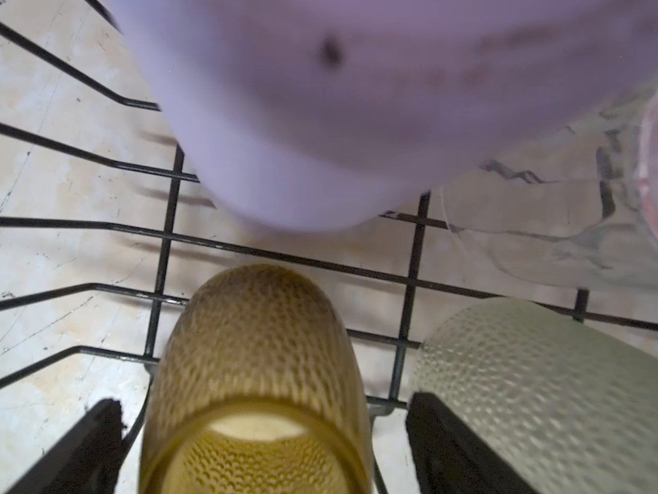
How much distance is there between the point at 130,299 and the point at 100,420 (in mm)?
101

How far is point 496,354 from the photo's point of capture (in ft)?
0.446

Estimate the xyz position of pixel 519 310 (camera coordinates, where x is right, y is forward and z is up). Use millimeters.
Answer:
(71, 154, -22)

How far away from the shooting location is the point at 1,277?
150mm

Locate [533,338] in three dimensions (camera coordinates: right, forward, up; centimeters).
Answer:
(6.5, 13.3, -2.8)

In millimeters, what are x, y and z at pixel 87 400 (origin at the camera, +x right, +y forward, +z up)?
(-120, 162, -72)

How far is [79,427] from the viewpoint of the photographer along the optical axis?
72 millimetres

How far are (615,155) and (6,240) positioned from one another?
23.3 centimetres

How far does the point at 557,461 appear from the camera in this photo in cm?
10.2

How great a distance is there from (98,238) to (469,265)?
0.605 feet

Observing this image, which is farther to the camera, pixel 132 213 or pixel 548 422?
pixel 132 213

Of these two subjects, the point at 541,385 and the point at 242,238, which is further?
the point at 242,238

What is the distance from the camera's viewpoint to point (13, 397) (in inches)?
6.09

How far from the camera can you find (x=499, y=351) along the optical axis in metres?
0.136

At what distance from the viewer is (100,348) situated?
0.157 metres

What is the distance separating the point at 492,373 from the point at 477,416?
0.014 meters

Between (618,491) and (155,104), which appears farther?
(155,104)

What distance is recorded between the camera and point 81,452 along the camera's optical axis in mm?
67

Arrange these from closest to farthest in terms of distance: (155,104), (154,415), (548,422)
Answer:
(154,415), (548,422), (155,104)

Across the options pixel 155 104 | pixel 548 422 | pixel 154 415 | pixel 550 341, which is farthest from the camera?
pixel 155 104

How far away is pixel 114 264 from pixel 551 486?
176mm

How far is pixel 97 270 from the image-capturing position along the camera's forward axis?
15.9 cm

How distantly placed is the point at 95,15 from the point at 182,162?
8.1cm
